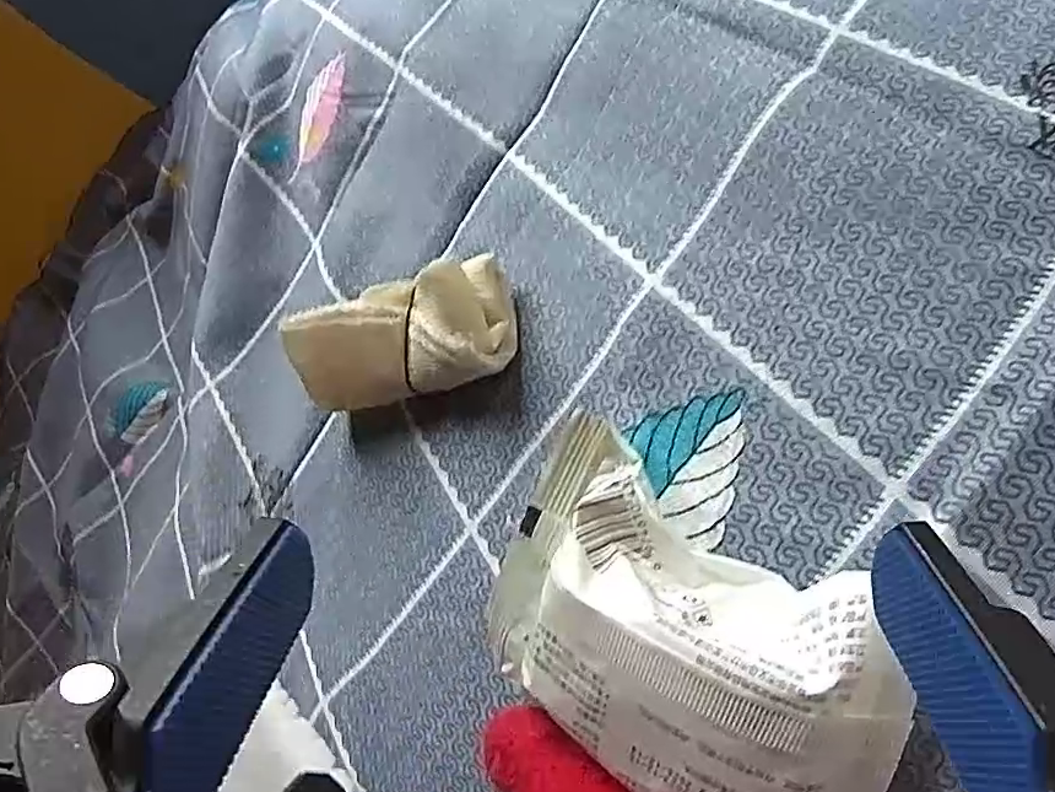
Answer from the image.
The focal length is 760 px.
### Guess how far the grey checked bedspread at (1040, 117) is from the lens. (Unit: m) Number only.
0.174

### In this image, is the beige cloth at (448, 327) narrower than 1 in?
No.

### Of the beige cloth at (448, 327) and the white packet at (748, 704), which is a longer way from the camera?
beige cloth

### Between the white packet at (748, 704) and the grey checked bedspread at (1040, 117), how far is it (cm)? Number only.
16.6

